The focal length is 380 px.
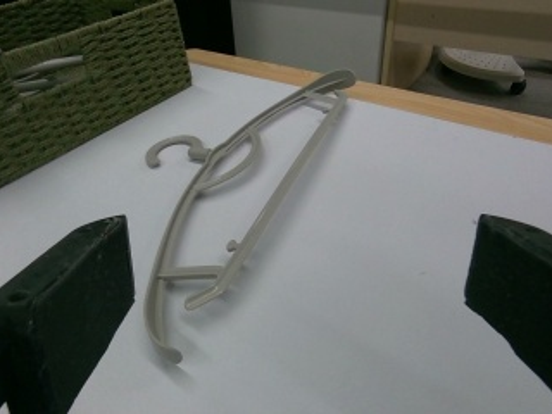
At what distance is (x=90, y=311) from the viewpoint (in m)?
0.073

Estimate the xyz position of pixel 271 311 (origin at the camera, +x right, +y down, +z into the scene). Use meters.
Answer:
(-0.003, 0.072, 0.258)

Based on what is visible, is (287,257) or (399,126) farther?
(399,126)

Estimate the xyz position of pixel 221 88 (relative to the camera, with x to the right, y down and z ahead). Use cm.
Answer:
(-7.9, -17.1, 54.1)

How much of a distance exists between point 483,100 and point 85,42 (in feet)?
5.447

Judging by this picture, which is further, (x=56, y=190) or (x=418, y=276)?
(x=56, y=190)

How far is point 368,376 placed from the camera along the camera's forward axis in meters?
0.221

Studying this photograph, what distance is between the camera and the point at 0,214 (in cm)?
36.1

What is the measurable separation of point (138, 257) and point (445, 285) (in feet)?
0.775

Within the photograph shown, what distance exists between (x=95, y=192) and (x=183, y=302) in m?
0.181

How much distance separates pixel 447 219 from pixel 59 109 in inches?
16.46

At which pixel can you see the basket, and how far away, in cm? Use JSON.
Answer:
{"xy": [30, 112], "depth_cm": 39.0}

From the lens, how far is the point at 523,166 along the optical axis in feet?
1.178

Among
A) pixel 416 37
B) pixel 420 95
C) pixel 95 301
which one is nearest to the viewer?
pixel 95 301

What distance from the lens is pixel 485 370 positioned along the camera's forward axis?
0.220 m

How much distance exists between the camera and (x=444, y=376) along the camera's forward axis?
0.219 m

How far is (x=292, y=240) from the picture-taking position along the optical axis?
0.307m

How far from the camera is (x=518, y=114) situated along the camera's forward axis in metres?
0.454
